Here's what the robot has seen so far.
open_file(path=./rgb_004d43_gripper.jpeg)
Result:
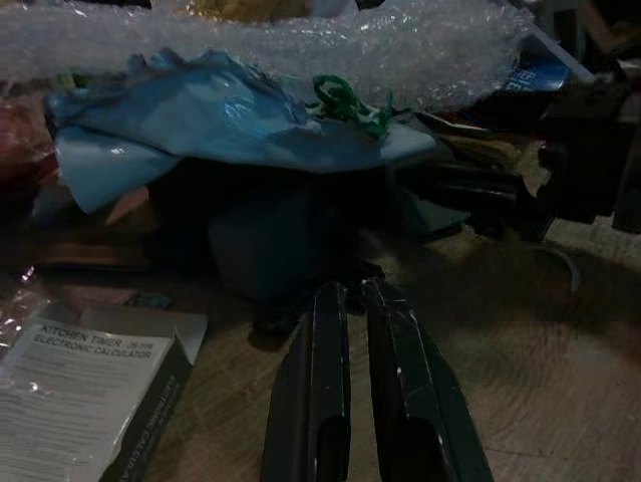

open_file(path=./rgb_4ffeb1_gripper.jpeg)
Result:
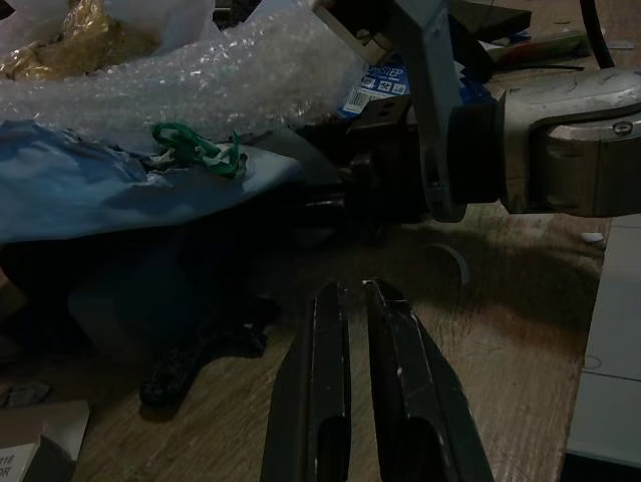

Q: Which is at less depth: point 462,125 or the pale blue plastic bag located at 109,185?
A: The pale blue plastic bag located at 109,185
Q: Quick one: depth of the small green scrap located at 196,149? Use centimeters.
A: Approximately 17.0 centimetres
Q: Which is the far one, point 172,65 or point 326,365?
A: Point 172,65
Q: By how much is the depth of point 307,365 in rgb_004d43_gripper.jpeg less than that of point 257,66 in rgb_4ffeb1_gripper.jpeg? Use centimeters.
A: 14.9 centimetres
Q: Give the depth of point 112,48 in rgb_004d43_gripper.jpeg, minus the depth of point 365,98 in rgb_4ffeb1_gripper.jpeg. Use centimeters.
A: -9.0 centimetres
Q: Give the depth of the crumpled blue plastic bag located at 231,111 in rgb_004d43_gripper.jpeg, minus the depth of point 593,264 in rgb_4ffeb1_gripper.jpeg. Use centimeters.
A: -4.3 centimetres
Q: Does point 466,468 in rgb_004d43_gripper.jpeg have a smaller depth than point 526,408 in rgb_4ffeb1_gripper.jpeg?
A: Yes
